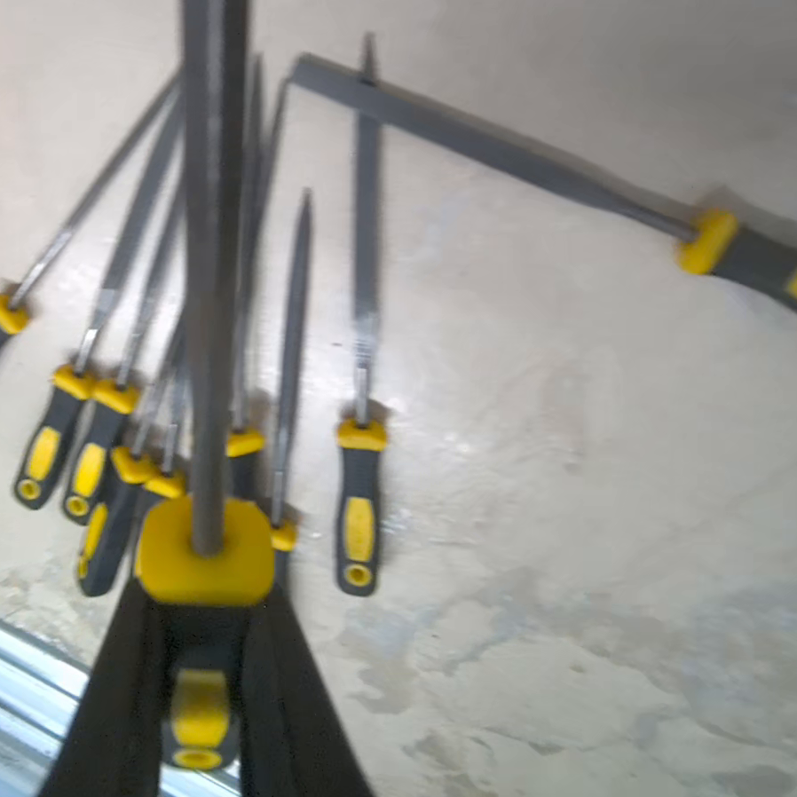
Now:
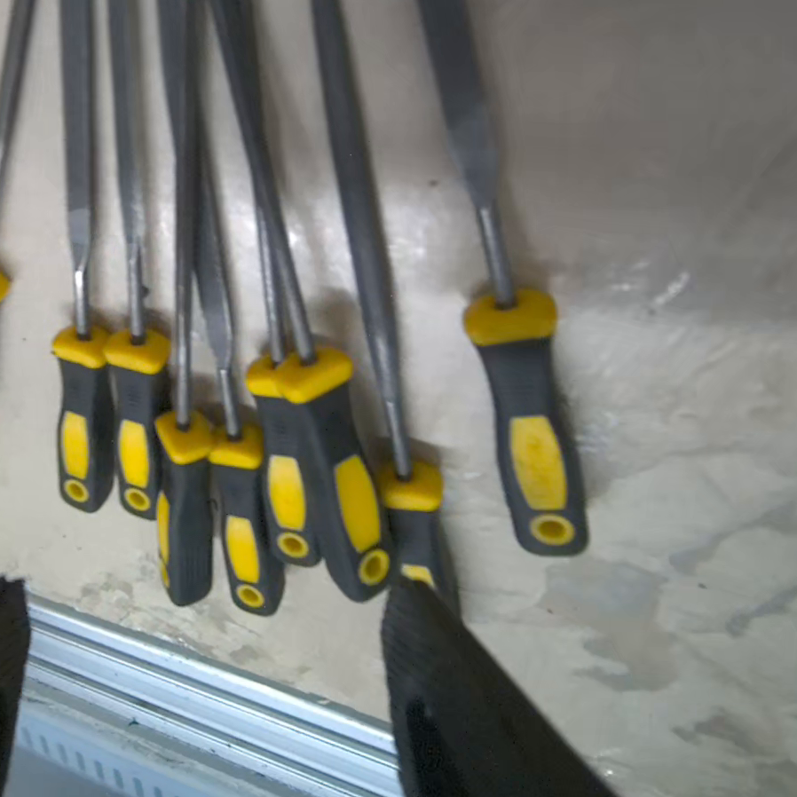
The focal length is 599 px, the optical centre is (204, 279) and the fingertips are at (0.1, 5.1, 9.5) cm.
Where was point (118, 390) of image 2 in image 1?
[91, 420]
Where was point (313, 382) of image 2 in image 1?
[237, 446]
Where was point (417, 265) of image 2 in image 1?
[316, 389]
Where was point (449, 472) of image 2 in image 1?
[302, 530]
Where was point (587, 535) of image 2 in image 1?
[377, 586]
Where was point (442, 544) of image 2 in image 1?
[287, 580]
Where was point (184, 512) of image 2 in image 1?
[115, 521]
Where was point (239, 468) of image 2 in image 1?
[164, 496]
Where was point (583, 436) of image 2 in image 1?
[387, 521]
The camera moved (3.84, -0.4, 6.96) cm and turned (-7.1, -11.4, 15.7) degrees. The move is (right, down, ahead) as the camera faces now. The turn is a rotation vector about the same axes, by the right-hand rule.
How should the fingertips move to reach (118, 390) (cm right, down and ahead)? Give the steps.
In image 1: (91, 420)
Lens distortion: small
Corrected for the turn = (91, 420) rotated by (7.1, 11.4, -15.7) degrees = (242, 351)
Disparity in x = 242 - 118 = 124 px
Pixels from centre = 242 - 204 = 38 px
Depth = (focal length · move right - pixels from centre · move ahead) / disparity = (599 · 3.84 - 38 · 6.96) / 124 = (2300.16 - 264.48) / 124 = 2035.68 / 124 = 16.4 cm
Right of the camera ≈ -2.4 cm
Down from the camera ≈ 2.9 cm
From the fingertips = (right, down, depth) - fingertips = (-2.4, 2.9, 16.4) - (0.1, 5.1, 9.5) = (-2.5, -2.2, 6.9) cm
Between the fingers? no
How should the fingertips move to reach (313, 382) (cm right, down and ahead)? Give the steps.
In image 1: (237, 446)
Lens distortion: small
Corrected for the turn = (237, 446) rotated by (7.1, 11.4, -15.7) degrees = (391, 342)
Disparity in x = 391 - 313 = 78 px
Pixels from centre = 391 - 204 = 187 px
Depth = (focal length · move right - pixels from centre · move ahead) / disparity = (599 · 3.84 - 187 · 6.96) / 78 = (2300.16 - 1301.52) / 78 = 998.64 / 78 = 12.8 cm
Right of the camera = (x - centre x) · depth / focal length = (313 - 204) · 12.8 / 599 = 2.3 cm
Down from the camera = (y - centre y) · depth / focal length = (382 - 279) · 12.8 / 599 = 2.2 cm
From the fingertips = (right, down, depth) - fingertips = (2.3, 2.2, 12.8) - (0.1, 5.1, 9.5) = (2.2, -2.9, 3.3) cm
Between the fingers? no
